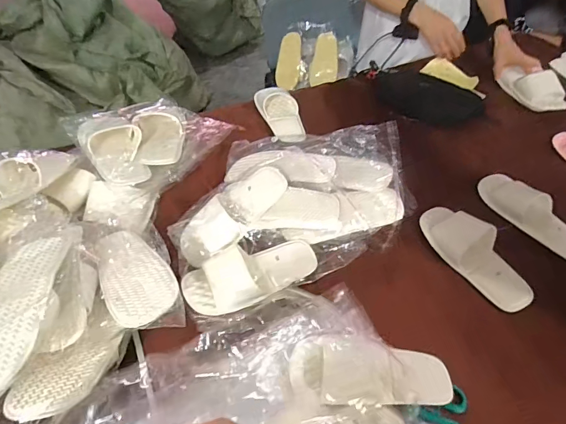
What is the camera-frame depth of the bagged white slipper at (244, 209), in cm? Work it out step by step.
Edge pixels: (185, 258), (278, 169)
True size parallel to the image plane ≈ 24.0 cm
Apparent size = √((278 − 185)² + (258 − 169)²) = 129 px
Focal length ≈ 390 px
Depth = focal length × true size / apparent size = 390 × 24.0 / 129 = 72.6 cm
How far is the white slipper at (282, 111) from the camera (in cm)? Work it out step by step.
Edge pixels: (266, 88), (298, 141)
True size parallel to the image plane ≈ 15.6 cm
Apparent size = √((298 − 266)² + (141 − 88)²) = 62 px
Depth = focal length × true size / apparent size = 390 × 15.6 / 62 = 98.1 cm
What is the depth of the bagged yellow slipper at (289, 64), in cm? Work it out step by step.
Edge pixels: (293, 31), (286, 90)
True size parallel to the image plane ≈ 24.6 cm
Apparent size = √((293 − 286)² + (90 − 31)²) = 59 px
Depth = focal length × true size / apparent size = 390 × 24.6 / 59 = 162.6 cm
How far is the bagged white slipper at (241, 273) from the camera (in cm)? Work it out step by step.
Edge pixels: (187, 303), (306, 242)
True size parallel to the image plane ≈ 23.0 cm
Apparent size = √((306 − 187)² + (303 − 242)²) = 134 px
Depth = focal length × true size / apparent size = 390 × 23.0 / 134 = 66.9 cm
